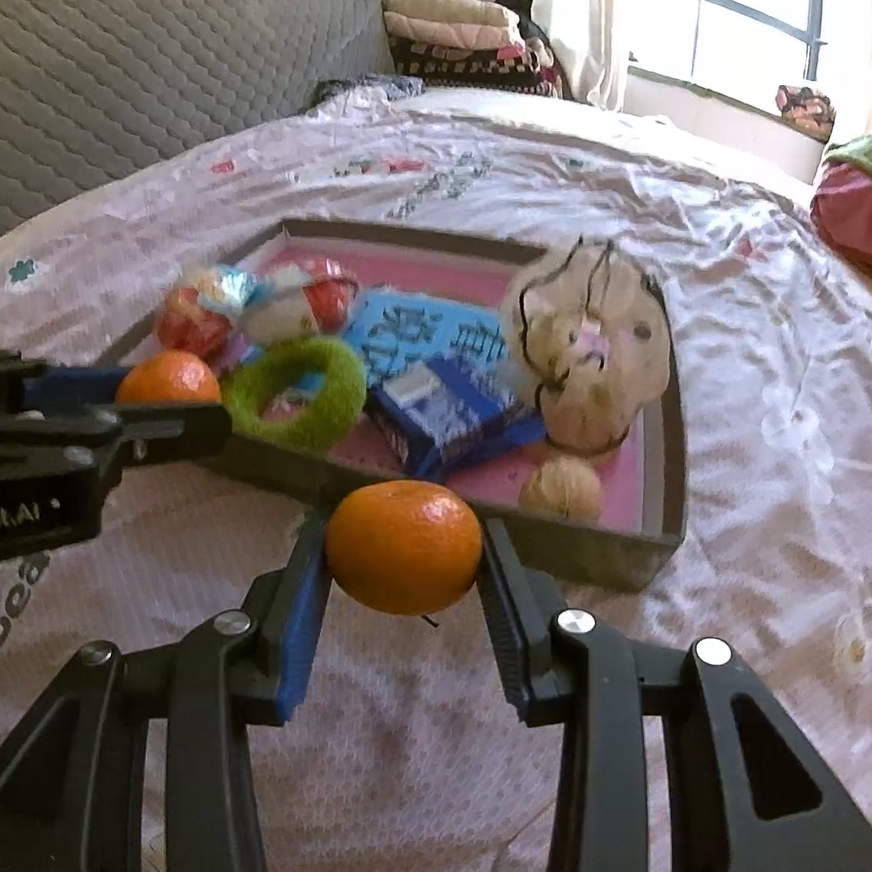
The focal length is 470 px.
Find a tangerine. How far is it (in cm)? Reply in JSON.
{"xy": [403, 545], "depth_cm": 9.9}
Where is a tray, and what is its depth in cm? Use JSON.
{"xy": [621, 552], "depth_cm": 15.1}
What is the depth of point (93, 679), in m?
0.056
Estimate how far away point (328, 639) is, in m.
0.150
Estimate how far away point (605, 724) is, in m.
0.051
